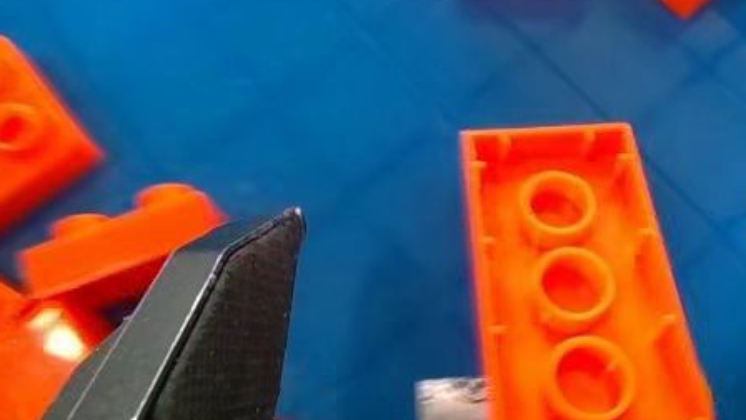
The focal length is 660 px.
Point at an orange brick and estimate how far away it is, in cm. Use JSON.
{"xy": [600, 392], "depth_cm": 10.0}
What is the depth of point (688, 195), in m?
0.137
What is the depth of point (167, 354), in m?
0.064
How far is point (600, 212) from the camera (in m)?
0.116
